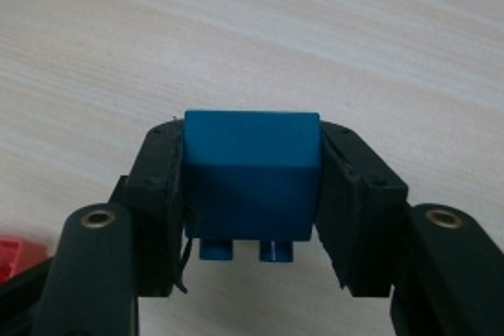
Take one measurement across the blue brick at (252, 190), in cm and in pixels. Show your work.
Physical span ~ 3.1 cm
Opposite edges: (252, 111), (252, 239)
Span in pixels = 239 - 111 = 128 px
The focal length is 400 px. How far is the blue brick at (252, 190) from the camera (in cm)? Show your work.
Depth = focal length * physical span / span in pixels = 400 * 3.1 / 128 = 9.7 cm
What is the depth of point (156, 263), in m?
0.075
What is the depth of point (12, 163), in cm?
15.5
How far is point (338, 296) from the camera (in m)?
0.135
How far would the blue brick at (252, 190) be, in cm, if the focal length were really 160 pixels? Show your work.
Depth = focal length * physical span / span in pixels = 160 * 3.1 / 128 = 3.9 cm
